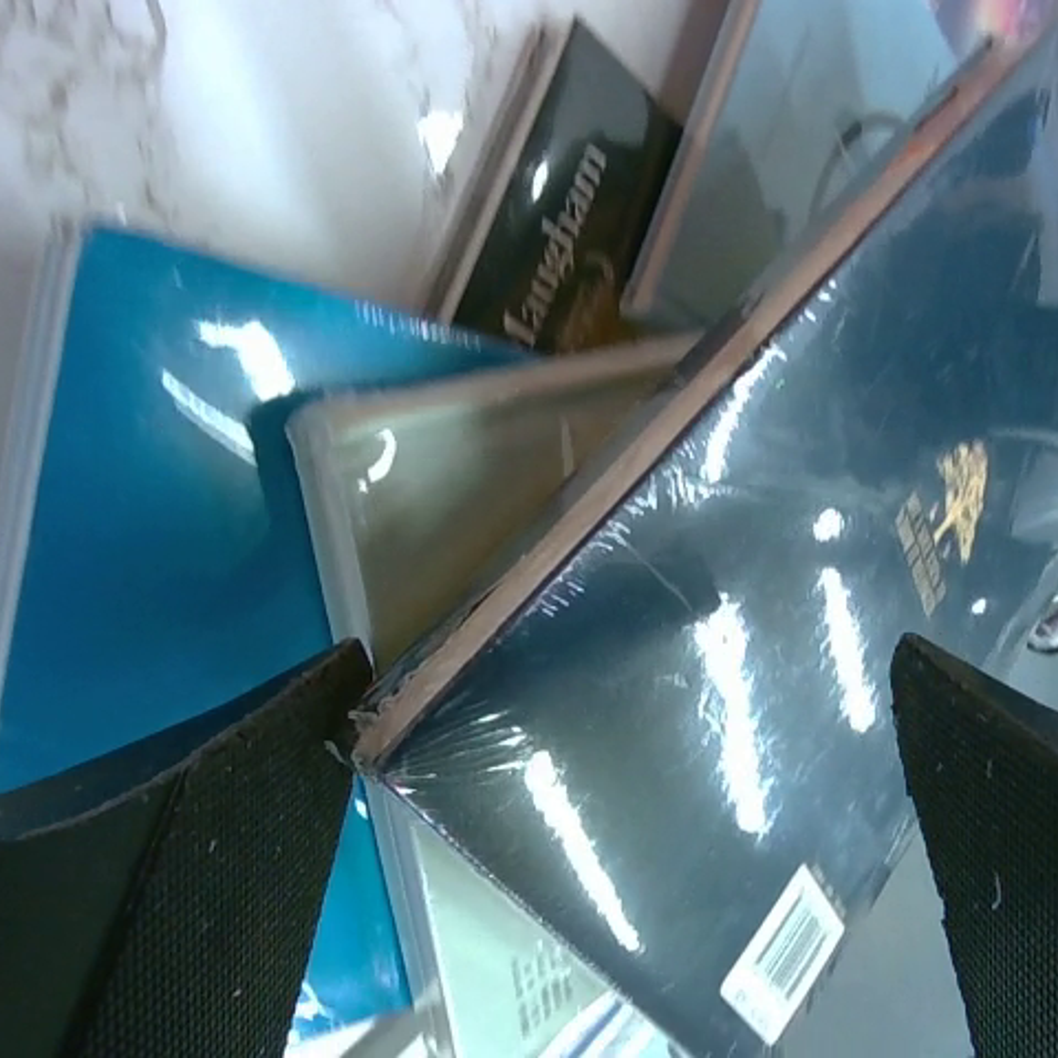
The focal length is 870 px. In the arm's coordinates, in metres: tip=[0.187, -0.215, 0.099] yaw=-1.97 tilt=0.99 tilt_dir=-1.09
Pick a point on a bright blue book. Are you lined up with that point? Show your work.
Bright blue book: pixel (153, 589)
Spot straight below the gripper: (624, 641)
Error right in the picture ≈ -0.060 m
Error up in the picture ≈ 0.012 m
Picture right, in the arm's axes = (cos(yaw), sin(yaw)) = (cos(-1.97), sin(-1.97)) = (-0.389, -0.921)
Picture up, in the arm's axes = (-sin(yaw), cos(yaw)) = (0.921, -0.389)
Move = error right * picture right + error up * picture up = -0.060 * (-0.389, -0.921) + 0.012 * (0.921, -0.389) = (0.034, 0.051) m
Goal = tip + move = (0.187, -0.215) + (0.034, 0.051) = (0.221, -0.164) m
Length of the move = sqrt(0.034^2 + 0.051^2) = 0.061 m
Lined up (within 0.02 m)? 0.061 >= 0.02, so no
